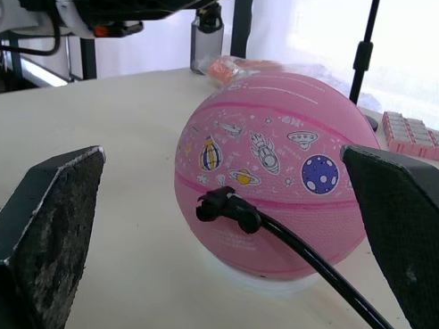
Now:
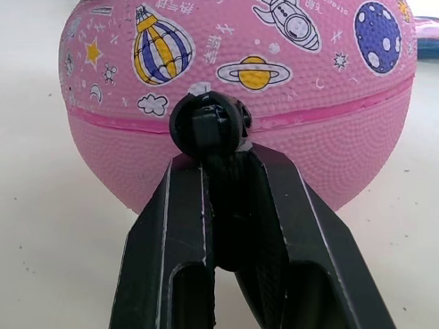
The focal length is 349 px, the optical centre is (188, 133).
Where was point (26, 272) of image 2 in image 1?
[120, 267]
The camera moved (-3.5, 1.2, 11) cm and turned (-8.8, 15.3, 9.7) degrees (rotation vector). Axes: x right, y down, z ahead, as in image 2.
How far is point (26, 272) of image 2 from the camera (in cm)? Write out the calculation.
Same point in image 1: (120, 267)
Lens distortion: small
Corrected for the turn = (120, 267) rotated by (8.8, -15.3, -9.7) degrees = (43, 234)
Disparity in y = 234 - 272 = -38 px
Pixels from centre = 234 - 133 = 101 px
Depth = (focal length · move down - pixels from centre · move ahead) / disparity = (349 · 1.2 - 101 · 11) / (-38) = (418.8 - 1111) / (-38) = -692.2 / (-38) = 18.2 cm
